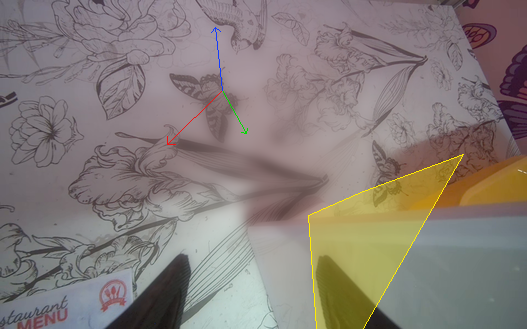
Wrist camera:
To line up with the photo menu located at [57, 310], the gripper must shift left.
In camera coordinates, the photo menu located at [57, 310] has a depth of fifteen centimetres.
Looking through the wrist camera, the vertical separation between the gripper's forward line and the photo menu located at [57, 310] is eight centimetres down.
